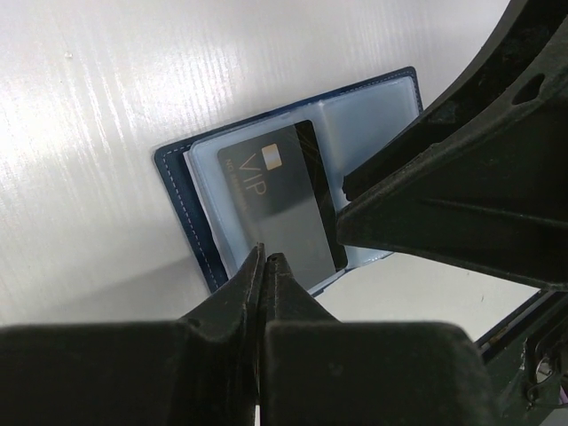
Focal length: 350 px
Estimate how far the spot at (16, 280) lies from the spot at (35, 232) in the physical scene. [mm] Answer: Roughly 19 millimetres
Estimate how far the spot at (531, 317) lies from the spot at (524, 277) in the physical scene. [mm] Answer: Roughly 288 millimetres
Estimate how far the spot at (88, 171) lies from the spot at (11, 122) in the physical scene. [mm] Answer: Roughly 29 millimetres
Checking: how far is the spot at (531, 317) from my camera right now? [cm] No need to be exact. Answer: Roughly 34 centimetres
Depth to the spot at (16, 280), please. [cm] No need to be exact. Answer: Roughly 13 centimetres
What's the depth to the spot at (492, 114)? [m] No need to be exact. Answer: Roughly 0.10 metres
